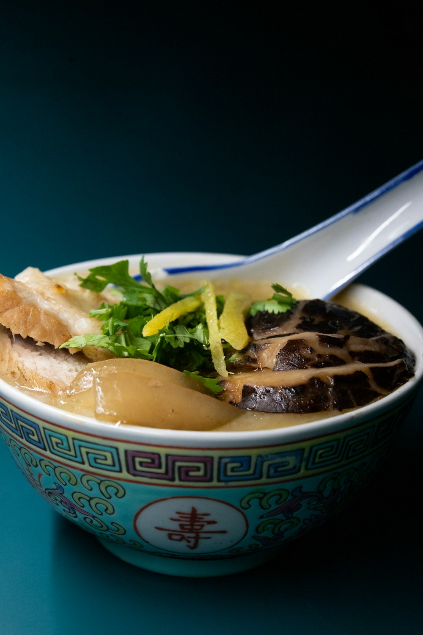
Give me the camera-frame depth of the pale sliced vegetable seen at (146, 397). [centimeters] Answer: 24.9 cm
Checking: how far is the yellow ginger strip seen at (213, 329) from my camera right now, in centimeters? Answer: 29.5 cm
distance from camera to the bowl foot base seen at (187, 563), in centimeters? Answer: 28.2 cm
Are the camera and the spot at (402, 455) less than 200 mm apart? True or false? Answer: false
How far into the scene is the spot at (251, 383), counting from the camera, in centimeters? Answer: 26.5 cm
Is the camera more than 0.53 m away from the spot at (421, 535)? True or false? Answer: false
